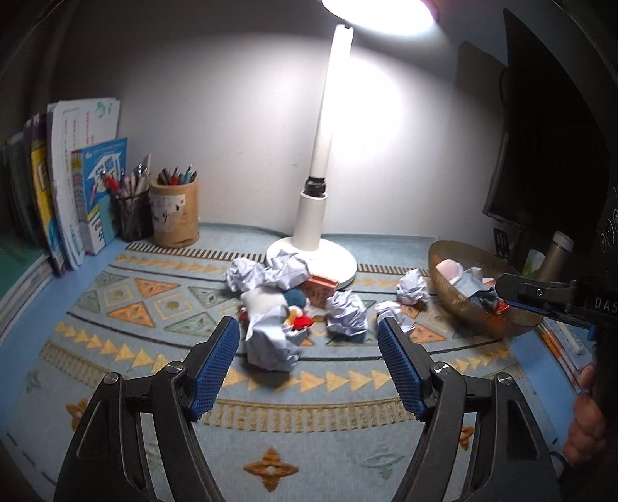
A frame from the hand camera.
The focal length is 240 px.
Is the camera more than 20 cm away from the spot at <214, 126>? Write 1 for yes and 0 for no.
1
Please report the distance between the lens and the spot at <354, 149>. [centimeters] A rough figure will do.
42 cm
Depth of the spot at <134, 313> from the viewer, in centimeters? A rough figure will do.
25 cm
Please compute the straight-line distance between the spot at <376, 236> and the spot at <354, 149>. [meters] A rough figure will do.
0.20 m
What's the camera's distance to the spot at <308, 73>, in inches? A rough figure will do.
13 in
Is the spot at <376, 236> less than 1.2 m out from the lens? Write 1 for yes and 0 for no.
1
